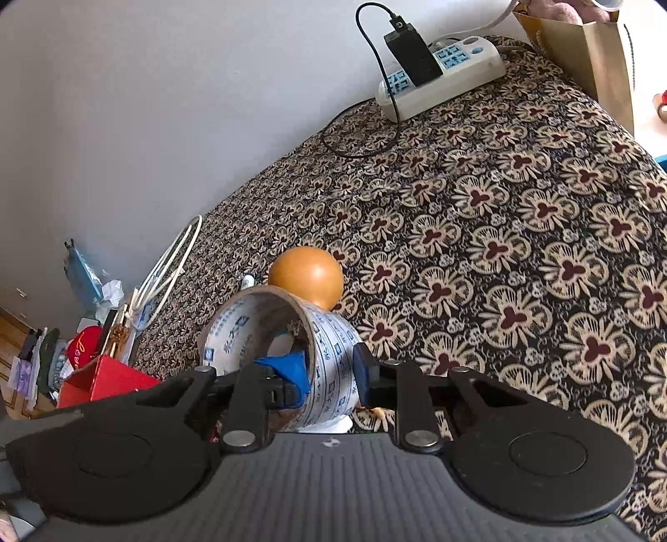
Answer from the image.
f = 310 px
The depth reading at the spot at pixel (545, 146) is 0.19 m.
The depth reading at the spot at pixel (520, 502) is 0.03 m.
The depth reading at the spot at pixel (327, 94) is 0.44 m.
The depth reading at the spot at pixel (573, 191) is 0.16 m.
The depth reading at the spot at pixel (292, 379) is 0.10 m.
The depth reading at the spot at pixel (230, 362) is 0.17 m.
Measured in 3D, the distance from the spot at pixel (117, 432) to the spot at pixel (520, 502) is 0.08 m.
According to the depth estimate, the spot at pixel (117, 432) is 0.05 m from the camera.
